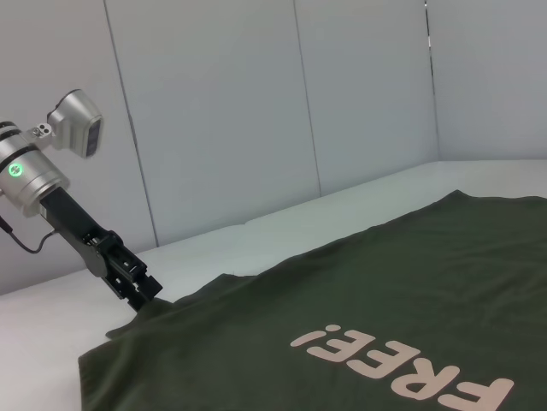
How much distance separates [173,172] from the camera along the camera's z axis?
93.3cm

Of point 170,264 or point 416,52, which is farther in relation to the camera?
point 416,52

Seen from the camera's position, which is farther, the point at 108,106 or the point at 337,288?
the point at 108,106

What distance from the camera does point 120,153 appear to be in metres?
0.88

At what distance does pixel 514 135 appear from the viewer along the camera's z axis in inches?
44.91

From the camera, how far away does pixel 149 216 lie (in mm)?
912

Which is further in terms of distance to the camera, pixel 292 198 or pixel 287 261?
pixel 292 198

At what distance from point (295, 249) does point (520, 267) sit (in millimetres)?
306

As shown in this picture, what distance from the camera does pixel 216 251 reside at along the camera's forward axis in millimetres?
811

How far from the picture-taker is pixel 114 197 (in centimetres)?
87.6

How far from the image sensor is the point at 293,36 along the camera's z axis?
1.07 m

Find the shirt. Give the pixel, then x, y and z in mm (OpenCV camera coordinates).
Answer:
[384,282], at (113, 81, 555)

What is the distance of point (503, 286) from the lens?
497mm

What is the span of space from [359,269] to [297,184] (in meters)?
0.50

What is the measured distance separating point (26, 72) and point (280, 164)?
0.49 m

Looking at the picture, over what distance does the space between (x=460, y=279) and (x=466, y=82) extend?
32.04 inches

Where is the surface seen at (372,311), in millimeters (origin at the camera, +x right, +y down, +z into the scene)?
(88, 98, 490)

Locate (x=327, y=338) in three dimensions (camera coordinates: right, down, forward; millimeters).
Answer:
(42, 113, 447)
